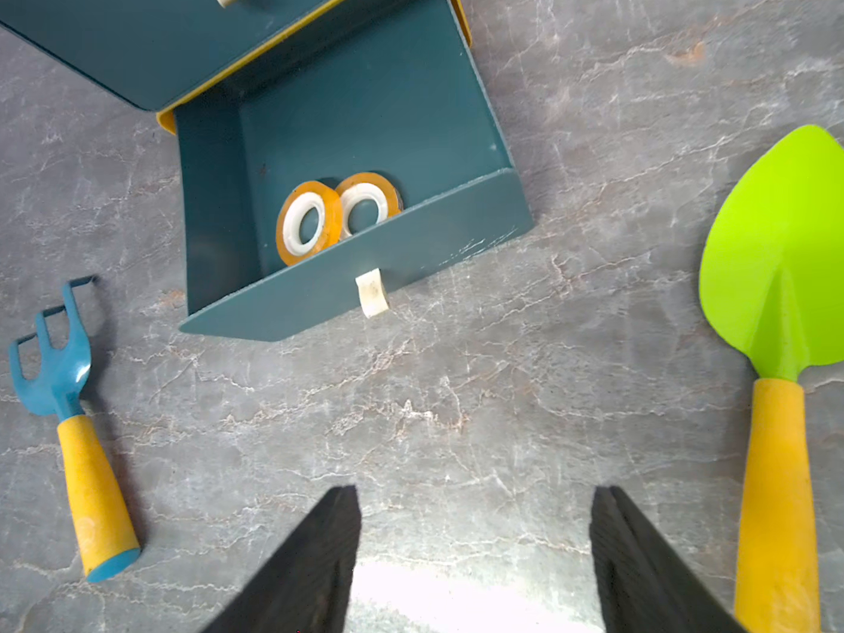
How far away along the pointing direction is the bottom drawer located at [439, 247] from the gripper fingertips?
13.5 cm
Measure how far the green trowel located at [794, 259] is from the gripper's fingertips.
18.4 cm
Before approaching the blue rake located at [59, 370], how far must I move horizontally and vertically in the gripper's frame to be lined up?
29.3 cm to the left, then 9.0 cm down
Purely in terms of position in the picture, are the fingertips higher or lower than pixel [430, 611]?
higher
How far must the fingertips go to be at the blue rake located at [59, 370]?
34.8 cm
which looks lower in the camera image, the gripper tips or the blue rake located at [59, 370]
the gripper tips
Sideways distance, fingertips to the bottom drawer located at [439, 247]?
1.8 cm to the left
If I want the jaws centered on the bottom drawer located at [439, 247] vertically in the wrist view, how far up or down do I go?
0.9 cm up
